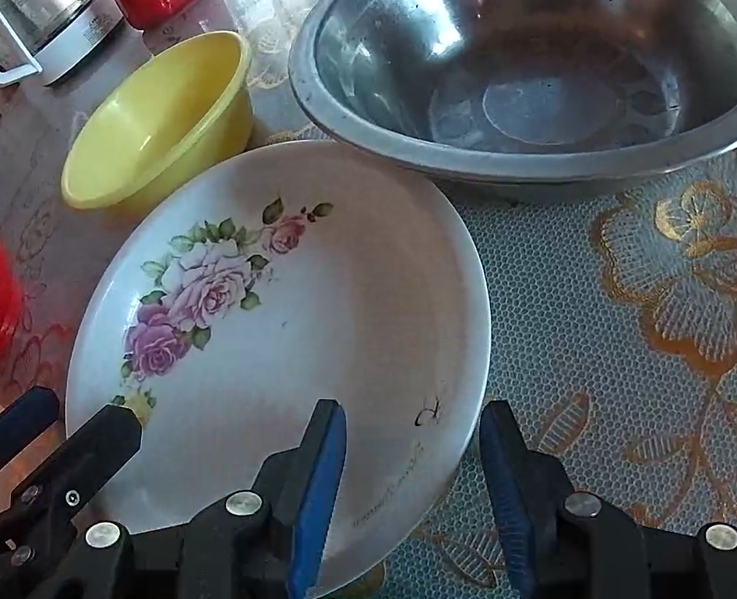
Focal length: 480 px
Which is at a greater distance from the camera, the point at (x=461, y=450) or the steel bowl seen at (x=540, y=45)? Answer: Between the point at (x=461, y=450) and the steel bowl seen at (x=540, y=45), the object deeper in the scene is the steel bowl seen at (x=540, y=45).
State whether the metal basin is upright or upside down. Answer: Upright
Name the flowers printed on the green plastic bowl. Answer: The plastic bowl is yellow, with no flowers visible.
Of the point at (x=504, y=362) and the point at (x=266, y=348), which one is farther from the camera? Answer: In this photo, of the point at (x=266, y=348) and the point at (x=504, y=362), the more distant one is the point at (x=266, y=348).
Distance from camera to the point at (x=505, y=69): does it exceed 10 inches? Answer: no
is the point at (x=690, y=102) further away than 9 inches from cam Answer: no
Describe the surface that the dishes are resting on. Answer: A table with a patterned, lace-like covering
